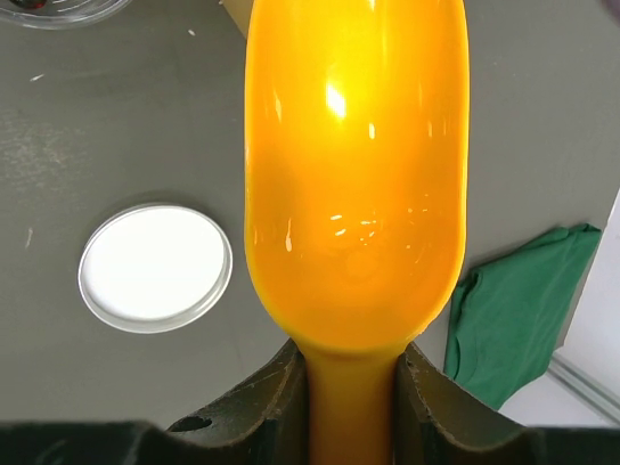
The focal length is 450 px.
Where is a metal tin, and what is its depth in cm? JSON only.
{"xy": [190, 312], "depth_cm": 29.5}
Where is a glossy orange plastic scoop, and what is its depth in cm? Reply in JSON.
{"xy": [358, 81], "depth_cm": 9.7}
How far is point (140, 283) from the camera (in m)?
0.27
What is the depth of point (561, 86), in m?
0.41
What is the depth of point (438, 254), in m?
0.11
